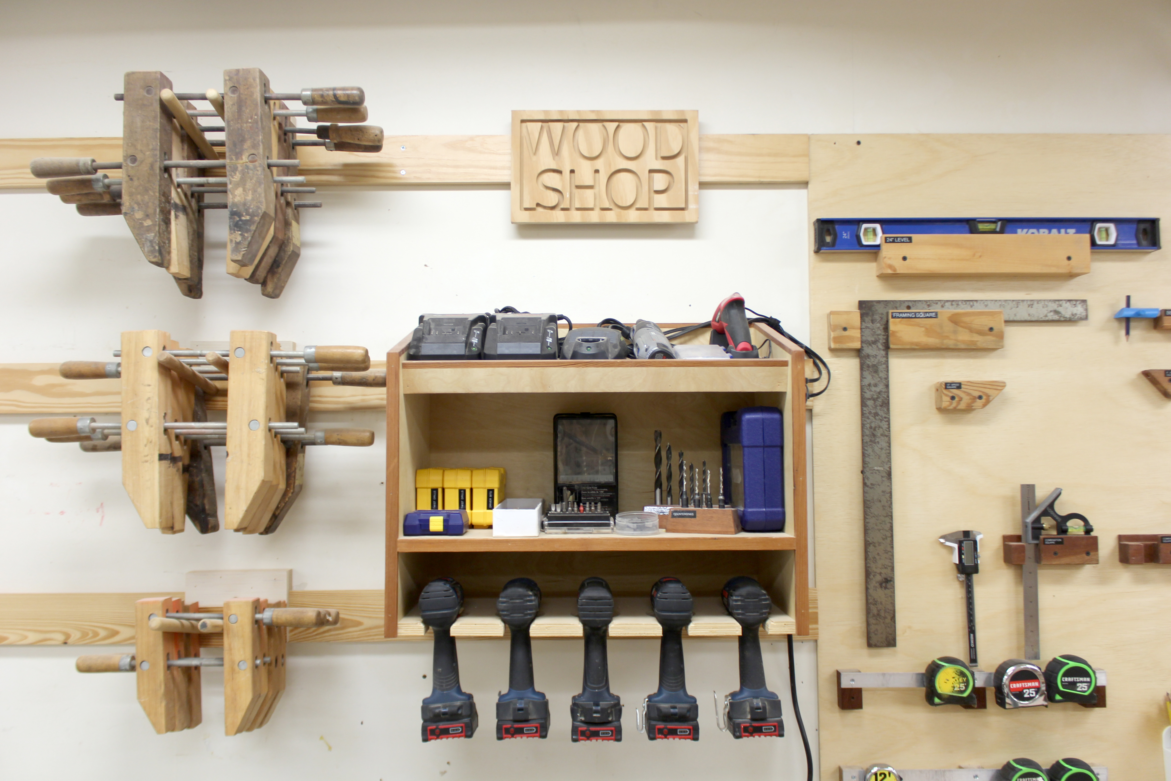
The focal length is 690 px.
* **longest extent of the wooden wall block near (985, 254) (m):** 0.36
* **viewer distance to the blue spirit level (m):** 1.23
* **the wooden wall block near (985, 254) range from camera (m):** 1.22
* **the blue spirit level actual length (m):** 0.61
